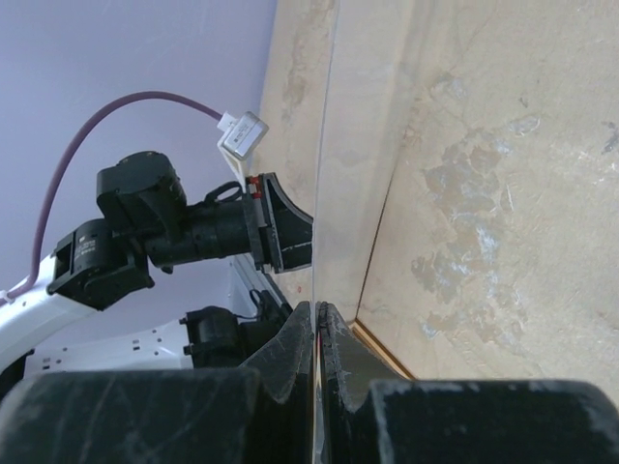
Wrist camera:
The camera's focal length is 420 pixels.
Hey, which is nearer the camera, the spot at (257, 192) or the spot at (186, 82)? The spot at (257, 192)
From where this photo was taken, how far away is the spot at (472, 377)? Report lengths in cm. 32.7 centimeters
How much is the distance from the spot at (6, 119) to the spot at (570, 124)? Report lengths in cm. 75.1 centimeters
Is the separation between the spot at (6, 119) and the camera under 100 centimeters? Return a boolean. True
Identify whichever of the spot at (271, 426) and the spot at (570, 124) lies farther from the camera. The spot at (570, 124)
